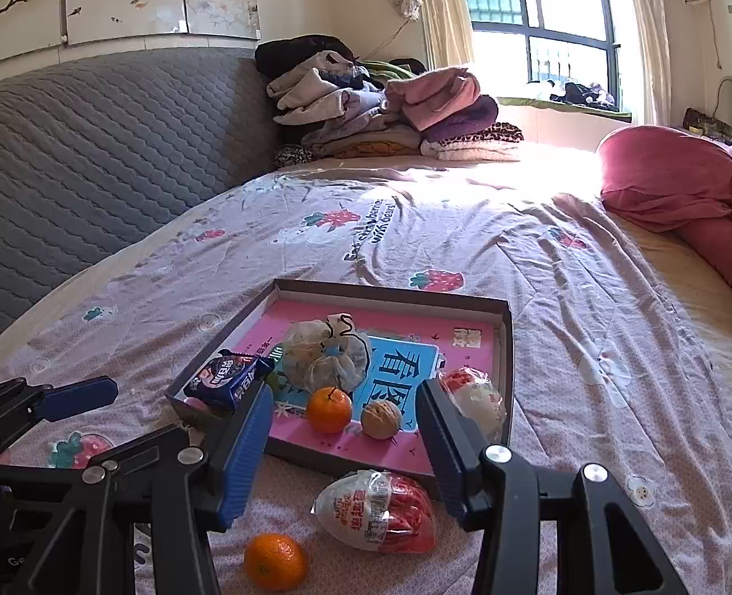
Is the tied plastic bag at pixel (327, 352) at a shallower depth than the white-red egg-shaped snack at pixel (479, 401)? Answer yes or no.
No

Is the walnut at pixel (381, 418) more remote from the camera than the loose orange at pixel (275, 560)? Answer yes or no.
Yes

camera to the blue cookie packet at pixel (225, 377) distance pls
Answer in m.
0.276 m

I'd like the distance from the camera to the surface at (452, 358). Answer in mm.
335 mm

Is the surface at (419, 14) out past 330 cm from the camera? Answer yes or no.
No

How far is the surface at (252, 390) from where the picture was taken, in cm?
11.1 cm

